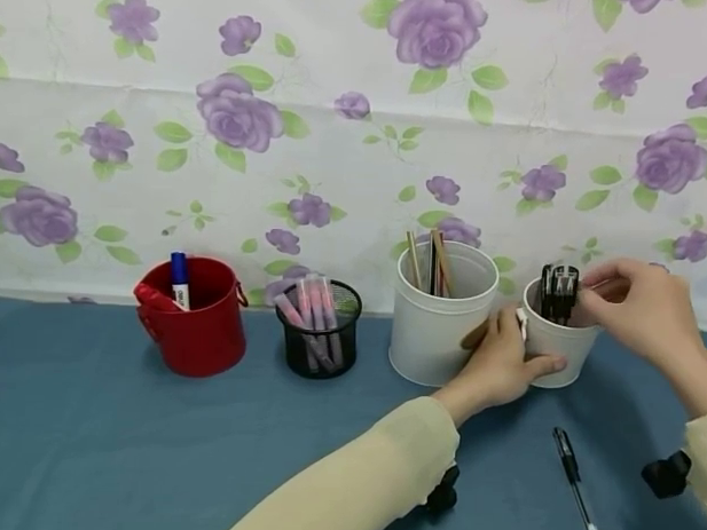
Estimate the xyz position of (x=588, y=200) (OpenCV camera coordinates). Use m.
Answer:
(0.264, -0.081, 0.609)

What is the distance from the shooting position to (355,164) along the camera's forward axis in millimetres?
609

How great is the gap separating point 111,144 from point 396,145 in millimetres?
285

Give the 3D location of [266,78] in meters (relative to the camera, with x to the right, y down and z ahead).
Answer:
(-0.080, -0.197, 0.558)

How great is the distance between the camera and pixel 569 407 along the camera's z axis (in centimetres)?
60.6

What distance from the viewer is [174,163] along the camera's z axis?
2.007 ft

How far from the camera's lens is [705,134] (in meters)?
0.561

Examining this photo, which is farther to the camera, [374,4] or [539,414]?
[539,414]

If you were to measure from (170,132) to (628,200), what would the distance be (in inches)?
19.55

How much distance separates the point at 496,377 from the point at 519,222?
0.220m

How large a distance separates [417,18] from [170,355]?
44.9 cm

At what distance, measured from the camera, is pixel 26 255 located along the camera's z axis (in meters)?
0.687

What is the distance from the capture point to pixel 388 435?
0.445 m

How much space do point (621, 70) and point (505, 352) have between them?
0.326 meters

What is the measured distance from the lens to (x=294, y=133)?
1.938 ft

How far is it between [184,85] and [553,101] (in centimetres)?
35.9

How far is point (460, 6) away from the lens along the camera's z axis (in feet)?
1.670

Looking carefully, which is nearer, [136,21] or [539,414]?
[136,21]

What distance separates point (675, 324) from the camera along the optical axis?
442mm

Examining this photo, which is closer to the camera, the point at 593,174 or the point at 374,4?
the point at 374,4

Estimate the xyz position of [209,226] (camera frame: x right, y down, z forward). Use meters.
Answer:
(-0.160, -0.047, 0.660)
